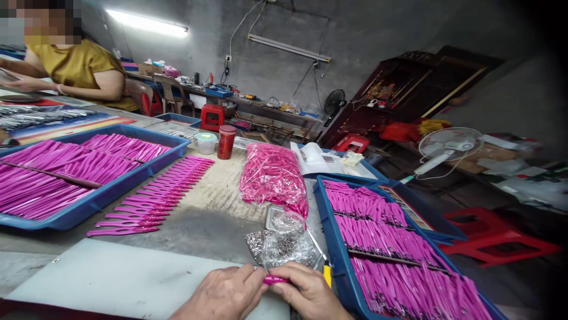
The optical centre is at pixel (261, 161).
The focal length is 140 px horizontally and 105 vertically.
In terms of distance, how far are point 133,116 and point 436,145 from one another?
256.7 cm

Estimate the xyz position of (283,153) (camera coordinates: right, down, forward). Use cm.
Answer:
(9.1, -4.5, 57.1)

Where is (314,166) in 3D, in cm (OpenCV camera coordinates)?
(22.9, 2.9, 59.5)

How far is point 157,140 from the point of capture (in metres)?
0.595

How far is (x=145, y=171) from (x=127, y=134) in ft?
1.099

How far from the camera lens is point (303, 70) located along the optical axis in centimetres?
206.4

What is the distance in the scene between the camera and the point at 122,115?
29.49 inches

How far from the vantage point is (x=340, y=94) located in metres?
1.806

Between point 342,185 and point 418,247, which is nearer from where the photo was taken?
point 418,247

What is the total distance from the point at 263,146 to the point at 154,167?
1.324ft

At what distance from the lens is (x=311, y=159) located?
0.663 meters

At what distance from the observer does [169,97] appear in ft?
6.930

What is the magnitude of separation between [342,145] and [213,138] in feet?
7.820

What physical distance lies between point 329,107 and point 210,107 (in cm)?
182.0

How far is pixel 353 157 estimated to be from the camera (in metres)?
0.810

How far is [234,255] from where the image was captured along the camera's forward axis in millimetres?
301

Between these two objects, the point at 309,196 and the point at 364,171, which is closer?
the point at 309,196

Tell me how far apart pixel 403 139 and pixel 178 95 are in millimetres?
3334

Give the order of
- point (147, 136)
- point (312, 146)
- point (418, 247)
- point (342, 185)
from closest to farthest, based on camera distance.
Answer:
point (418, 247) → point (342, 185) → point (147, 136) → point (312, 146)

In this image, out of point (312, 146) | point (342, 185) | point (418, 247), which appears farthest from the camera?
point (312, 146)

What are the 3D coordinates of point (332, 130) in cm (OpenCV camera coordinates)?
(131.7, -76.4, 256.9)

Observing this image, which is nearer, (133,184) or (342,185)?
(133,184)

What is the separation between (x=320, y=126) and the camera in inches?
112.05
